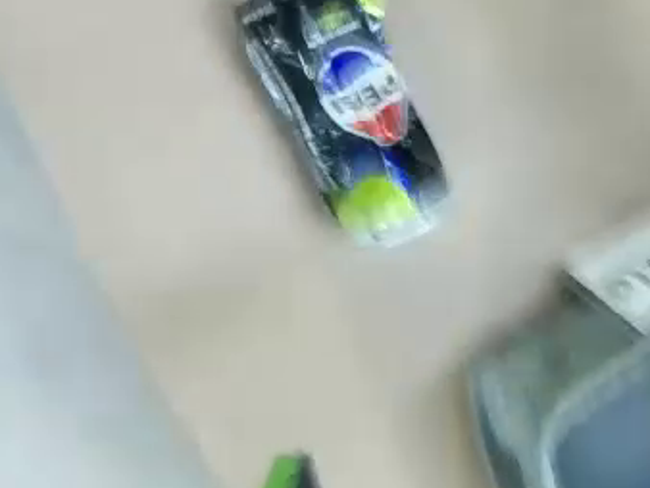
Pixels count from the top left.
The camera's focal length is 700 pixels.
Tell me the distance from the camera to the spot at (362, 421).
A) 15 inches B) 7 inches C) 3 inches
A) 15 inches
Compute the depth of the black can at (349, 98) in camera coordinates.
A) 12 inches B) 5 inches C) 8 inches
A) 12 inches
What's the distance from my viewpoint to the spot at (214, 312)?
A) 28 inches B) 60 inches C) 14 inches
C) 14 inches
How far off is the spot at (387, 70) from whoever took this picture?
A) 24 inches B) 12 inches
B) 12 inches
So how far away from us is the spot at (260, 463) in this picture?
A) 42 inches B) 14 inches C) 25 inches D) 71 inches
B) 14 inches
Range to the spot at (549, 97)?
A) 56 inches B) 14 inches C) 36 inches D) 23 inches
B) 14 inches
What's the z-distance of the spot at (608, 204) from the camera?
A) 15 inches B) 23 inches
A) 15 inches
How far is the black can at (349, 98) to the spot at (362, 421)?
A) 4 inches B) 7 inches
B) 7 inches
